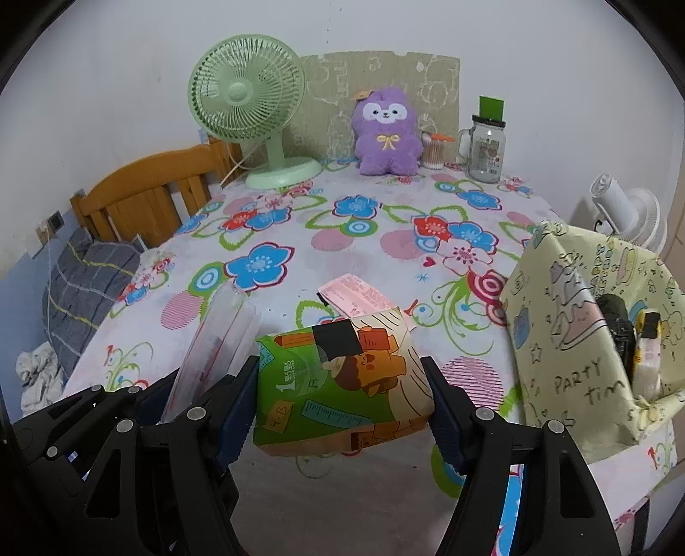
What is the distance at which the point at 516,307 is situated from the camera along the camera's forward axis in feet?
0.58

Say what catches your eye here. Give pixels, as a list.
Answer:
- yellow party bag [574, 342]

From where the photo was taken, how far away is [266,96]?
0.33m

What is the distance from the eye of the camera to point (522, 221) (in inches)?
13.17

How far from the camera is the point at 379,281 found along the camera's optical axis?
0.848ft

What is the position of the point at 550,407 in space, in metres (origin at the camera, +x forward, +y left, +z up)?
(0.107, -0.124, -0.067)

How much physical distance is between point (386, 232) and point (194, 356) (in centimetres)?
26.9

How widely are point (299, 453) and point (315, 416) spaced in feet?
0.07

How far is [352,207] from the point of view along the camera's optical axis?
1.260ft

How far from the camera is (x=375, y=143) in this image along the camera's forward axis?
0.45 meters

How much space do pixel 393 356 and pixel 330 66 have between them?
0.64 meters

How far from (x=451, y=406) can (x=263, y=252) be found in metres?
0.29

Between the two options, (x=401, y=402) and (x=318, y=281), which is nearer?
(x=401, y=402)

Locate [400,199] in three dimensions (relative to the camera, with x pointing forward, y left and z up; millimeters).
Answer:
(396, -97, 151)

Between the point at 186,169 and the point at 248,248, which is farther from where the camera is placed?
the point at 186,169

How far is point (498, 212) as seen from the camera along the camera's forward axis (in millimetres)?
353

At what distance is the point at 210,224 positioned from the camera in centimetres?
40.0

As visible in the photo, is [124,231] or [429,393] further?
[124,231]
